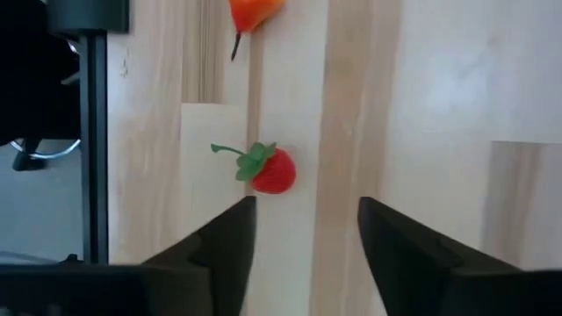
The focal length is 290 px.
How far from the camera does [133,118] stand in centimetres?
18.6

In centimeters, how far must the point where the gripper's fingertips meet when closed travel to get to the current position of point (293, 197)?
6.2

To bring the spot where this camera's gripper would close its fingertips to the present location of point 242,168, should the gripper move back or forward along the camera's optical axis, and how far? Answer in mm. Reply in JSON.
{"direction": "forward", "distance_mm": 48}

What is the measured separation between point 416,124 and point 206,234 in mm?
129

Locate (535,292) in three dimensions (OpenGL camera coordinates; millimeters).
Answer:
(36, -19, -40)

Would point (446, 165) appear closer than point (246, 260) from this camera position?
No

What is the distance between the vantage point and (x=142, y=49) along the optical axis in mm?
181

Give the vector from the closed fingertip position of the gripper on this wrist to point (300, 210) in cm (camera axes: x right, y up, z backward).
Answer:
(0.1, -1.1, -6.1)

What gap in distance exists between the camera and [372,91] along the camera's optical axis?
157 millimetres

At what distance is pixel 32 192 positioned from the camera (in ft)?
4.066

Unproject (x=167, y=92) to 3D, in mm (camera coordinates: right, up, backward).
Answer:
(-72, 42, -180)

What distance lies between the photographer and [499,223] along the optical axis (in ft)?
0.495

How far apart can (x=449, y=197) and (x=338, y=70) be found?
0.092 metres

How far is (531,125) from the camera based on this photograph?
144 mm

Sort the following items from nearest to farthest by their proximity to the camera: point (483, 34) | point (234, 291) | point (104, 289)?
point (104, 289) < point (234, 291) < point (483, 34)

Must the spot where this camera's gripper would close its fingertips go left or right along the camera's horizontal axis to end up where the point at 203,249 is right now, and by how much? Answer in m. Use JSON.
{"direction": "left", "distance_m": 0.028}

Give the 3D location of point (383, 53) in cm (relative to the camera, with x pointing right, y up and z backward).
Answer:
(5.5, 5.8, -15.4)

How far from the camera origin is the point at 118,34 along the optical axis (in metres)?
0.183

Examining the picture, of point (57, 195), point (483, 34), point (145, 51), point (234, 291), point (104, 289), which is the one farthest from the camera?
point (57, 195)

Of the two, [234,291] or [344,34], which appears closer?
[234,291]

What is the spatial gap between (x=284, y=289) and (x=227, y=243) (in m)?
0.124

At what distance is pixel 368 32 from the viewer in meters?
0.155

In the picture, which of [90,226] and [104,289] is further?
[90,226]

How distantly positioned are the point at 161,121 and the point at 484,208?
19.4cm

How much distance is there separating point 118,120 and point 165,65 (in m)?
0.050

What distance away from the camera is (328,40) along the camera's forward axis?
6.26 inches

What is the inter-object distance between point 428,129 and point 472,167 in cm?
3.0
